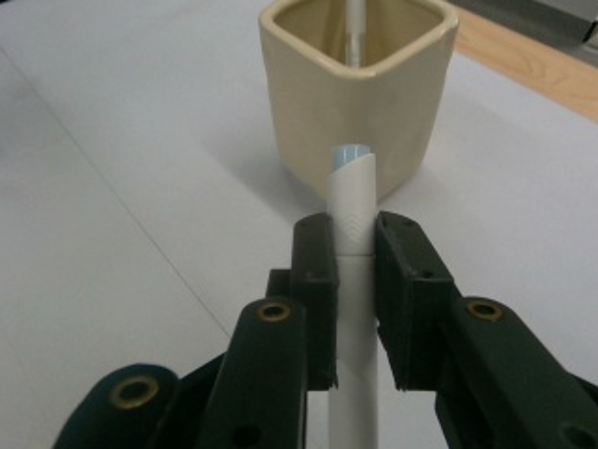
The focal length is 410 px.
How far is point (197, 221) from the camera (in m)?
0.26
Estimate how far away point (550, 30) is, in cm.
147.9
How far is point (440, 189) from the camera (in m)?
0.27
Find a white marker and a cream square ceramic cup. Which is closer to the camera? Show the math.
White marker: at (352, 294), depth: about 9.7 cm
Cream square ceramic cup: at (369, 105), depth: about 18.4 cm
Depths: 9.7 < 18.4
Answer: white marker
